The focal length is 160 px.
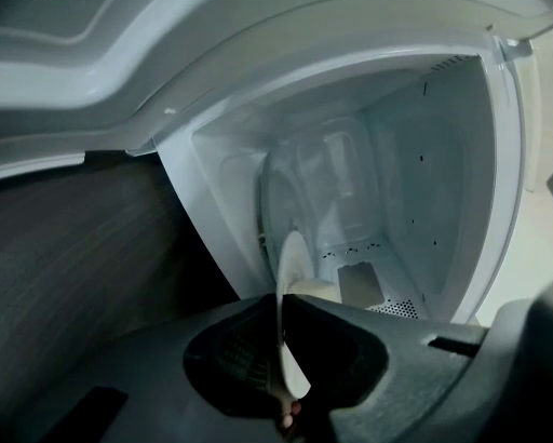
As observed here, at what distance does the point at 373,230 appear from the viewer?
0.356 metres

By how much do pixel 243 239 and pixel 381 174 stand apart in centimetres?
29.6

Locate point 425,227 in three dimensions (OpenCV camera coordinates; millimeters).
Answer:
(216, 11, 189)

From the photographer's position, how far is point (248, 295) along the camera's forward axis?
138mm

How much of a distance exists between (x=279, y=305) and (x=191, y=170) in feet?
0.343

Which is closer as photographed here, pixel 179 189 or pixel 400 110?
pixel 179 189

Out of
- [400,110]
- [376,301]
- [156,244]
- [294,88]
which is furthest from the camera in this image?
[376,301]

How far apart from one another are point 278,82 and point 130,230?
0.381ft

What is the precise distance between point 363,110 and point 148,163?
0.318m

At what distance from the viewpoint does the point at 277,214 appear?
18.5cm

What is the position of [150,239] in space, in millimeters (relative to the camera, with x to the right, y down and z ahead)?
(-84, 13, 93)

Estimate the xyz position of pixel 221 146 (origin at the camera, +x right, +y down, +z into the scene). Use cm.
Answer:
(-4.2, -5.7, 11.4)

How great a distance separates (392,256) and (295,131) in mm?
319

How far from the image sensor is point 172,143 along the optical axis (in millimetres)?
85

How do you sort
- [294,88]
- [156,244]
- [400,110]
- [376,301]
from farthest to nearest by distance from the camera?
1. [376,301]
2. [400,110]
3. [156,244]
4. [294,88]

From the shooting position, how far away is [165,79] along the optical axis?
0.127 ft

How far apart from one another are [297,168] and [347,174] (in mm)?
107

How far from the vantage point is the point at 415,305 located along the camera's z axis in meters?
0.187

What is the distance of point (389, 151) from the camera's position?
227mm

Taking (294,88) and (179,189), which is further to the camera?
(179,189)

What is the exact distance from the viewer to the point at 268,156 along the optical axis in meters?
0.198

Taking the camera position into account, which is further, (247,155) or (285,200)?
(285,200)

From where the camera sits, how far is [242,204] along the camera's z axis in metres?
0.132
